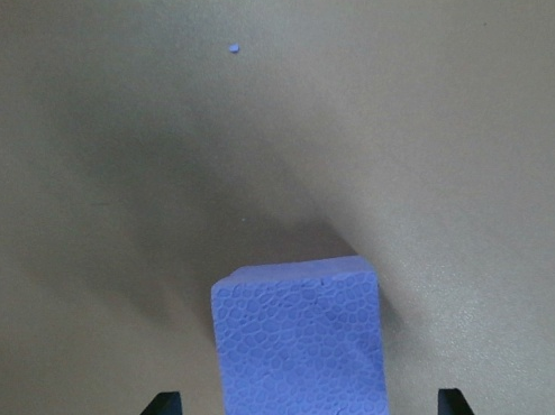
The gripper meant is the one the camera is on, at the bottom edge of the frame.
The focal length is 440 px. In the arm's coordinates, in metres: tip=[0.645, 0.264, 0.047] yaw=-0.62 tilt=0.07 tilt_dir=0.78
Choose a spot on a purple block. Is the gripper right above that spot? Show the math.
Purple block: pixel (301, 350)
Spot straight below the gripper: (310, 395)
Error right in the picture ≈ -0.003 m
Error up in the picture ≈ 0.019 m
Picture right, in the arm's axes = (cos(yaw), sin(yaw)) = (cos(-0.62), sin(-0.62)) = (0.814, -0.581)
Picture up, in the arm's axes = (-sin(yaw), cos(yaw)) = (0.581, 0.814)
Move = error right × picture right + error up × picture up = -0.003 × (0.814, -0.581) + 0.019 × (0.581, 0.814) = (0.009, 0.017) m
Goal = tip + move = (0.645, 0.264) + (0.009, 0.017) = (0.654, 0.281) m
Distance to move = √(0.009² + 0.017²) = 0.019 m
Lined up (within 0.02 m)? 0.019 < 0.02, so yes
